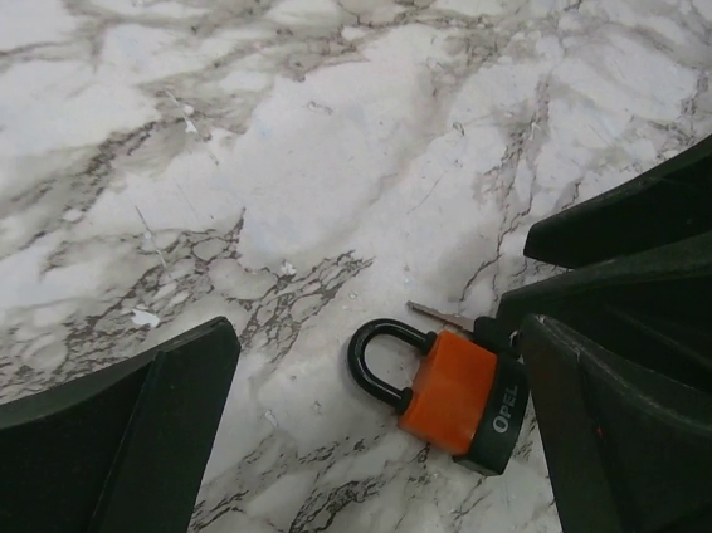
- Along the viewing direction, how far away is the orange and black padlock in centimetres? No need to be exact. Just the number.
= 19
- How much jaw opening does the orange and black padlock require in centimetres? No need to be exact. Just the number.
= 4
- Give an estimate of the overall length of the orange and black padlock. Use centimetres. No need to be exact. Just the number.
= 7
